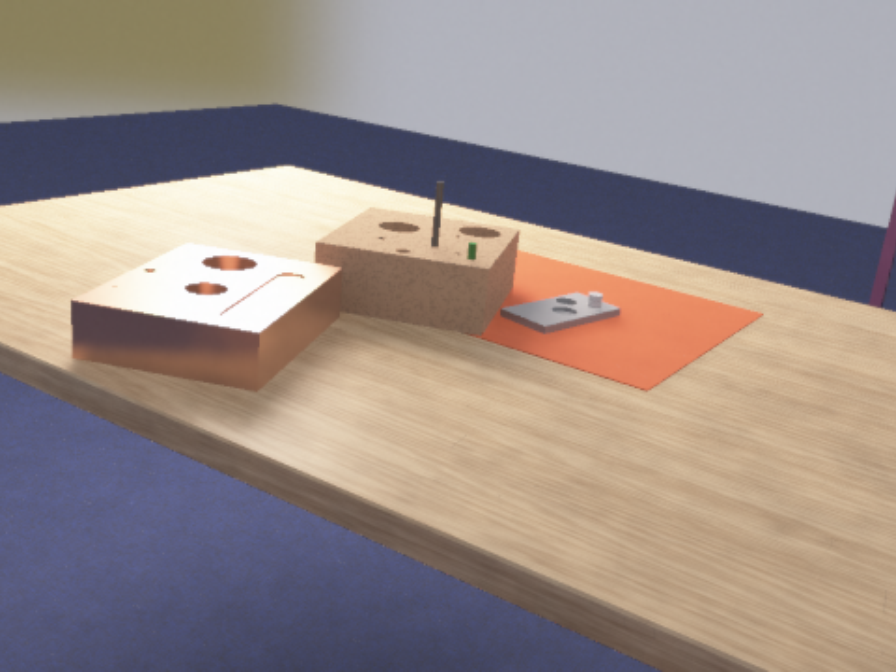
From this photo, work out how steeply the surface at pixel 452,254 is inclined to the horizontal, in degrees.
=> 1
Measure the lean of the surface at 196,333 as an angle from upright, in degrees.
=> 1
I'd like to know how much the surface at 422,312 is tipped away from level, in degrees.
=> 90
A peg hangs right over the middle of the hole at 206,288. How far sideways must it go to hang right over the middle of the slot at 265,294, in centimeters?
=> 5.1
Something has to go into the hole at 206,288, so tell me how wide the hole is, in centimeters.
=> 3.8
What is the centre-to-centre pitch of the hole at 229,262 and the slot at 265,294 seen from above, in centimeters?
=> 9.8
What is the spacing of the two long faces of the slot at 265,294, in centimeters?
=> 2.7
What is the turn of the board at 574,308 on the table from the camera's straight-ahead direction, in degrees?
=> 45
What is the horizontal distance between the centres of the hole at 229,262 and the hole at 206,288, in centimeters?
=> 8.4
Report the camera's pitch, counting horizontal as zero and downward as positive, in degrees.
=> 19
